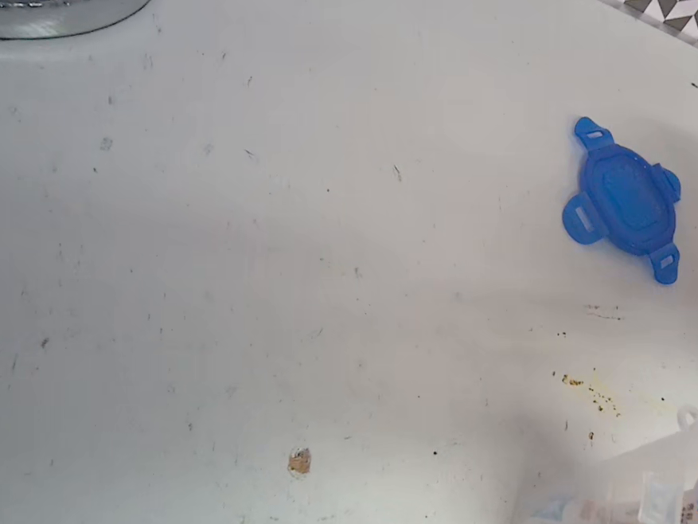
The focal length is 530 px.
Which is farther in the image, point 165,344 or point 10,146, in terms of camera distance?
point 10,146

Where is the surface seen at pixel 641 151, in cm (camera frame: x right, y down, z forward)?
(23.6, -8.9, 40.4)

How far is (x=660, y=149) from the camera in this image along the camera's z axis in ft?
1.34

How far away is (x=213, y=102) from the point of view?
0.34m

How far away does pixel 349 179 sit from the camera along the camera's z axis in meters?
0.34

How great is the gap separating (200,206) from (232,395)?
92 millimetres

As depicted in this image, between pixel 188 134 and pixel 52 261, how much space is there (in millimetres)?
85

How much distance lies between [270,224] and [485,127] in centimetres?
16.3

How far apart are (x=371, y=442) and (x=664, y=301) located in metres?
0.24

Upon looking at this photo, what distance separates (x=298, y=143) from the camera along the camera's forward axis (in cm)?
33.9

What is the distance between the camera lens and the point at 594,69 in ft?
1.41

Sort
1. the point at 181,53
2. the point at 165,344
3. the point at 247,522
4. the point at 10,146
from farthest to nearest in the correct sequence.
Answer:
1. the point at 181,53
2. the point at 10,146
3. the point at 165,344
4. the point at 247,522

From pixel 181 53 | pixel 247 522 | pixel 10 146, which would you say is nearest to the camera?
pixel 247 522

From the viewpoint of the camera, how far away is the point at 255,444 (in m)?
0.27

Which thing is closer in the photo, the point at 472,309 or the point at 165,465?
the point at 165,465

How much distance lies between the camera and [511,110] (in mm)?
391

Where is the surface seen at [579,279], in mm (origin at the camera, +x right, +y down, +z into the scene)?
(155, 9, 340)

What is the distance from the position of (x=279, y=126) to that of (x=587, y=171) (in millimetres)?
204

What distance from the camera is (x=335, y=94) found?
36.0 centimetres

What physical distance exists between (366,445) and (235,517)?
6.1 cm

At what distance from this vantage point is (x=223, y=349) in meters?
0.28

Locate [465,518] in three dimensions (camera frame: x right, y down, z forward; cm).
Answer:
(5.7, 12.4, 26.2)
